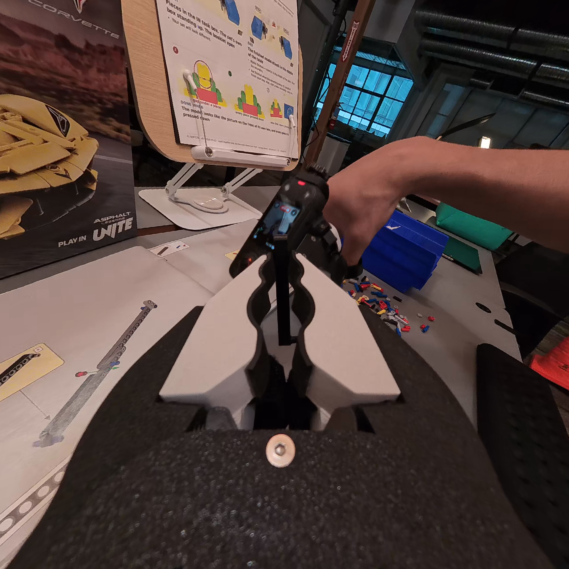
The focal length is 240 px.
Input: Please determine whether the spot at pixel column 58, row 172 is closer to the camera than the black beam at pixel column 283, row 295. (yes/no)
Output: No
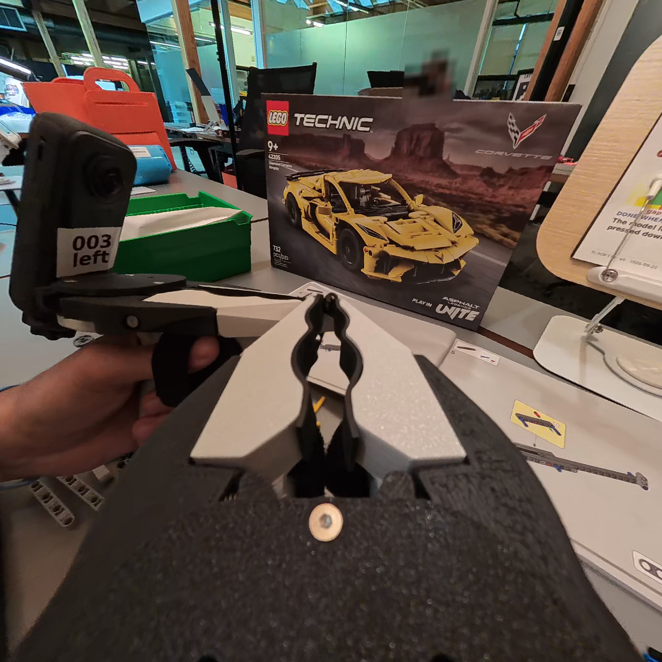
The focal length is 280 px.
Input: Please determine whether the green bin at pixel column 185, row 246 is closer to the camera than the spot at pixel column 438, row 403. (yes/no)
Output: No
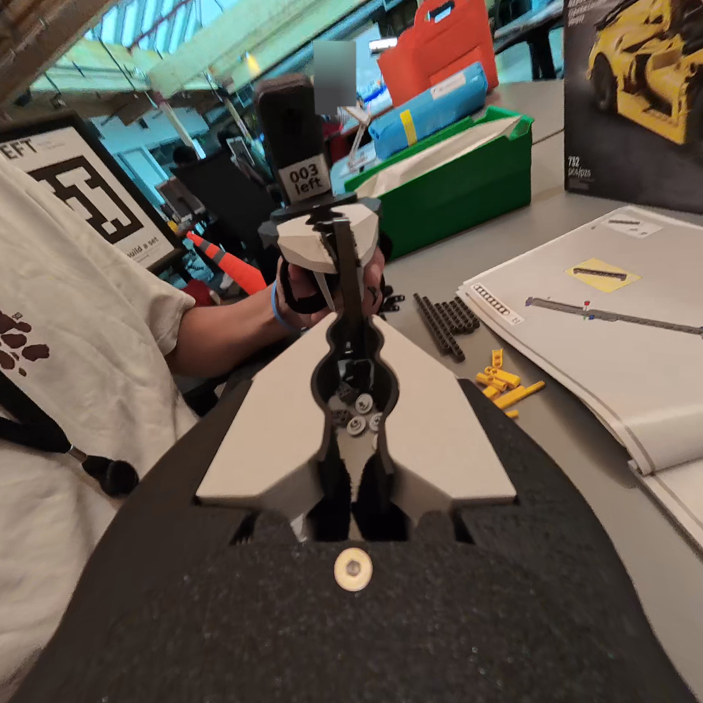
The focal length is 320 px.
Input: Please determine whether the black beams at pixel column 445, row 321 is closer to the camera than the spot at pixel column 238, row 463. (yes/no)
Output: No
